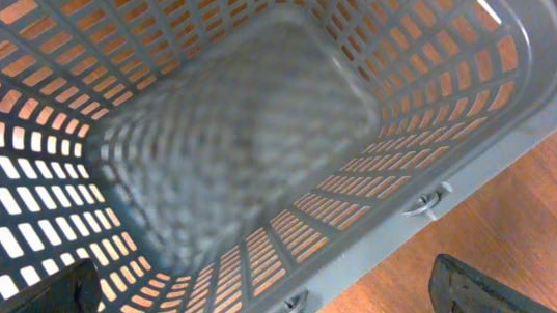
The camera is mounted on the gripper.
[request] Seen from the camera, which is farther off, point (203,188) or point (147,8)?
[reply] point (203,188)
